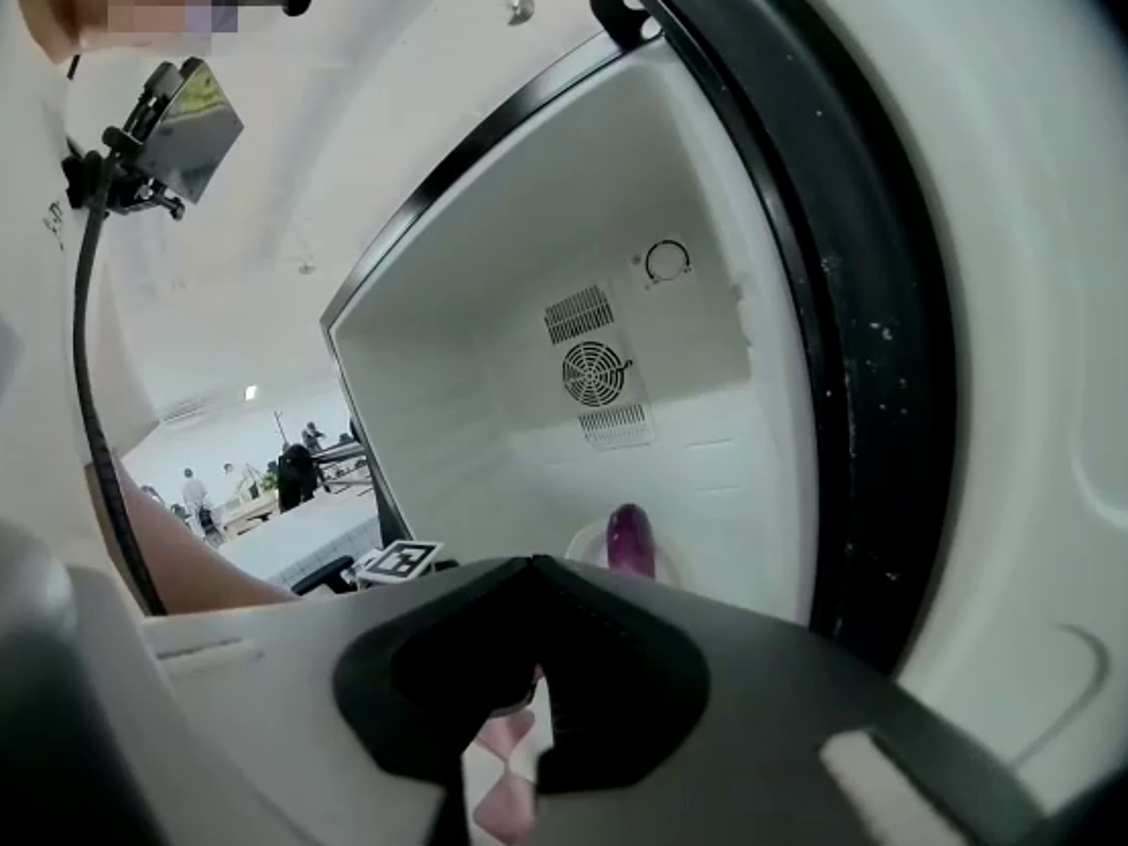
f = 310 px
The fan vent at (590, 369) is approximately 7.6 cm in width.
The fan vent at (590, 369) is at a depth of 36.8 cm.
